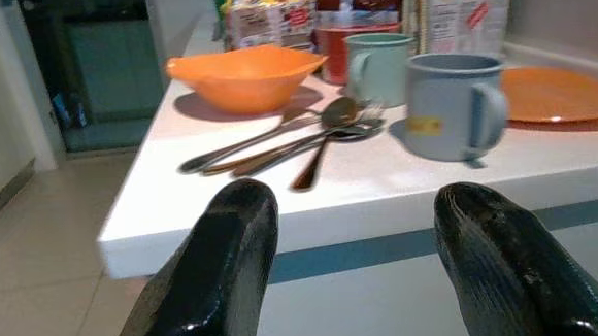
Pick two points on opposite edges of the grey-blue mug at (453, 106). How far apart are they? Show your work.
Real span: about 8.3 cm
Edges: (407, 106), (507, 108)
Apparent span = sqrt((507 - 407)^2 + (108 - 106)^2) = 100 px
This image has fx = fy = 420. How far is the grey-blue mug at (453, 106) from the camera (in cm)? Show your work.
Distance from the camera = focal length * real span / apparent span = 420 * 8.3 / 100 = 34.9 cm
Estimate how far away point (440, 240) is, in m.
0.10
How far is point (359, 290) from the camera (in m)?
0.35
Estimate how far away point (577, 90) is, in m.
0.49
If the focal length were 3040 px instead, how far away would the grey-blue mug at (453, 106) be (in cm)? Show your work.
Distance from the camera = focal length * real span / apparent span = 3040 * 8.3 / 100 = 252.3 cm
